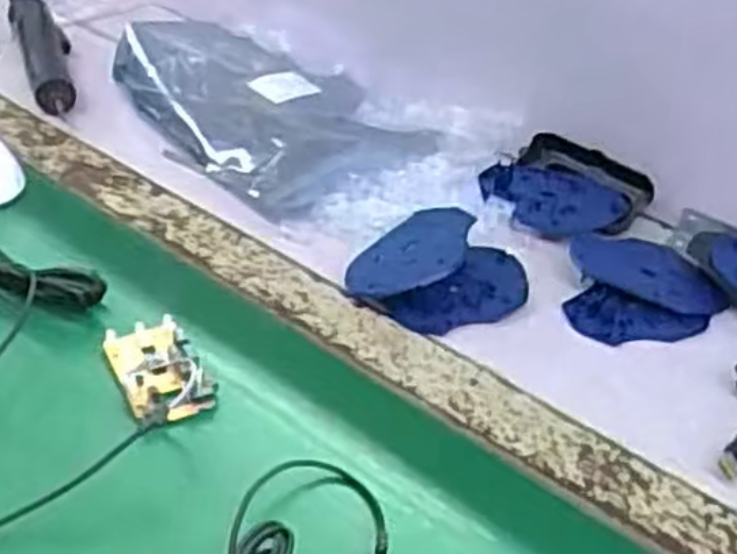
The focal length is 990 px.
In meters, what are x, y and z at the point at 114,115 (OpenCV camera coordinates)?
(-0.224, -0.144, 0.888)

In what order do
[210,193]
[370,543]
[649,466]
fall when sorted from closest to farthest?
[370,543], [649,466], [210,193]

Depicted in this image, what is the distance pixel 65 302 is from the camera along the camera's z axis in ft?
2.106

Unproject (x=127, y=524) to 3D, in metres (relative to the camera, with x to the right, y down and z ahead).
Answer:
(-0.122, 0.125, 0.512)

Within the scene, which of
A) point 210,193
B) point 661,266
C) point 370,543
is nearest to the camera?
point 370,543

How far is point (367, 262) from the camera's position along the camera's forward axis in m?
0.685

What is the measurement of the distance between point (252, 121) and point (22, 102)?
0.703 feet

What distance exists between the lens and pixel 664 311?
0.669 metres

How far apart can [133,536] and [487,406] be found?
0.209 m

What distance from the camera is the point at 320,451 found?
545 mm

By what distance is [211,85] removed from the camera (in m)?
0.887

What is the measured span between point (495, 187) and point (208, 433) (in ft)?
1.078

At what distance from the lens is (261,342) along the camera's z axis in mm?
626

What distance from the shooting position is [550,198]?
2.531 feet

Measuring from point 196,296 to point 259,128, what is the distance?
221 mm

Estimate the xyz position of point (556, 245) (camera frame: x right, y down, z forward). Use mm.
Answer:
(142, -24, 745)

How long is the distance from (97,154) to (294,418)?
35.9cm

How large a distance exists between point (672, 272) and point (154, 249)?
0.367m

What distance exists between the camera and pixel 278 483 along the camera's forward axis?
52.8 centimetres

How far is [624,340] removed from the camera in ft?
2.136

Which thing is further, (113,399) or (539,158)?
(539,158)

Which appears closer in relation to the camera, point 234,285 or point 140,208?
point 234,285
